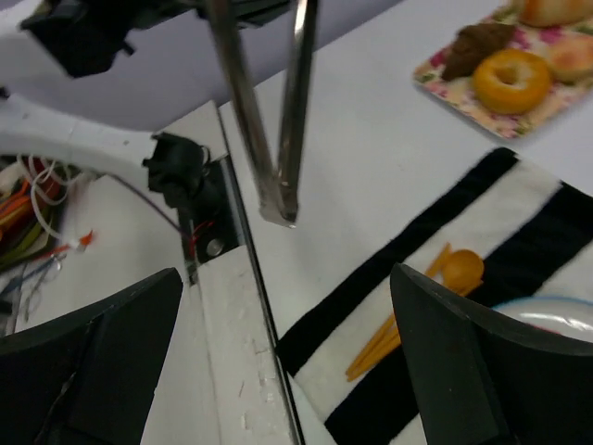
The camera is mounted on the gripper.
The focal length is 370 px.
<question>Splitting the image down the middle, would the right piece hold more or less of the striped cloth at pixel (523,220) than the left piece?</question>
<answer>more</answer>
<question>With columns numbered from the left edge, is the column shift that would bring the white plate at pixel (565,315) to the centre negative or positive?</question>
<answer>negative</answer>
